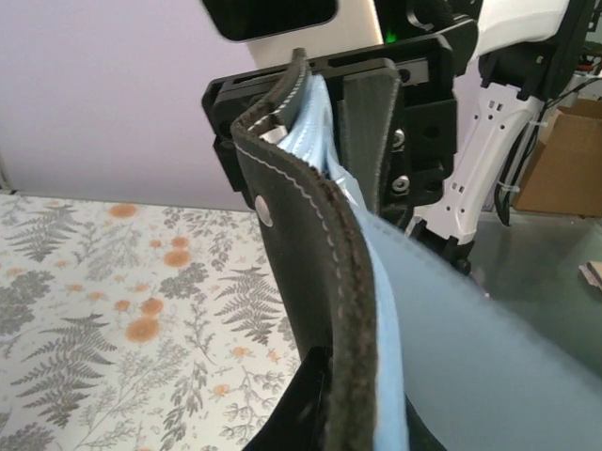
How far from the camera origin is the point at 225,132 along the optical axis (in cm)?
16.7

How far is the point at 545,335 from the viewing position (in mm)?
586

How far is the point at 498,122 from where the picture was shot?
0.449m

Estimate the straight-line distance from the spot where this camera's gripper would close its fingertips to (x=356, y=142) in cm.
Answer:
7.2

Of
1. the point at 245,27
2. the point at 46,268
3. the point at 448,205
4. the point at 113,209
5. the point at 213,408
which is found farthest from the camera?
the point at 113,209

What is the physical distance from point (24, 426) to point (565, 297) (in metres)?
0.778

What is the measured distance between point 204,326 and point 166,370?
7.7 cm

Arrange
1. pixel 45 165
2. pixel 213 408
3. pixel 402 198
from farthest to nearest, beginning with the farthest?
pixel 45 165, pixel 213 408, pixel 402 198

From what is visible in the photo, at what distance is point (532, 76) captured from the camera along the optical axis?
16.24 inches

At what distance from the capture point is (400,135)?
0.147 metres

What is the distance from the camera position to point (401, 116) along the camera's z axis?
0.477 feet

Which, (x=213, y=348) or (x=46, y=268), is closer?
(x=213, y=348)

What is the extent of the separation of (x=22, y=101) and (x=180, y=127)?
26.7 cm

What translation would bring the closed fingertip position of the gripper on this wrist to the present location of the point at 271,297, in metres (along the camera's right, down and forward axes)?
(-0.053, 0.074, 0.524)

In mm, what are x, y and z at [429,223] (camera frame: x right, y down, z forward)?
(172, -3, 529)

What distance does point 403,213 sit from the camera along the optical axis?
163mm

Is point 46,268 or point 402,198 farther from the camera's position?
point 46,268

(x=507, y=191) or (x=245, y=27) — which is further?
(x=507, y=191)

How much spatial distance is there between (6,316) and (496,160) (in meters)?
0.646

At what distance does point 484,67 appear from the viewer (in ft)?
1.476

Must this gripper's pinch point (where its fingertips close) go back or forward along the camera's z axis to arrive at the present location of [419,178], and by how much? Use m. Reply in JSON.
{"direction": "forward", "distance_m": 0.079}

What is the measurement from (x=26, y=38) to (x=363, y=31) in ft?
2.447

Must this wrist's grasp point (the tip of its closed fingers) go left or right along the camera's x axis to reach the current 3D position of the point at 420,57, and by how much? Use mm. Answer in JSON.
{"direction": "right", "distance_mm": 38}

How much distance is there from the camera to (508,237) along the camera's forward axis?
801 millimetres

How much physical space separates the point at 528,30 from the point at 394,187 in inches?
11.99

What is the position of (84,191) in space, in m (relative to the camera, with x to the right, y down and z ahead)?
(-0.433, -0.069, 0.858)

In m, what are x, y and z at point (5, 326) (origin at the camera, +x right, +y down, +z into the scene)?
(-0.369, 0.127, 0.543)
